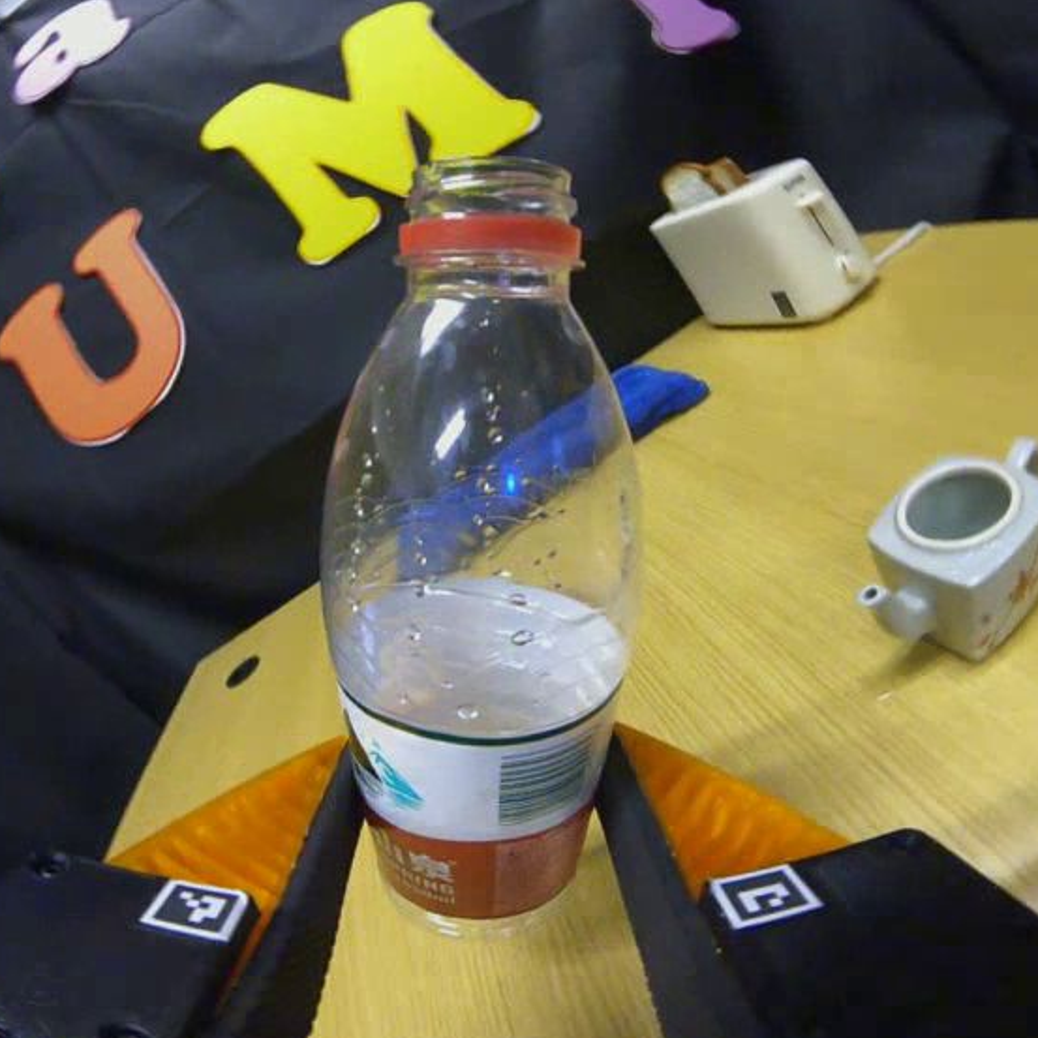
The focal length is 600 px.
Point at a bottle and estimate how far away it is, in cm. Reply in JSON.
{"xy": [481, 468], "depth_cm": 8.6}
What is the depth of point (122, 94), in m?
0.517
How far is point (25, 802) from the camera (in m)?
0.512
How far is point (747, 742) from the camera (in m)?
0.186
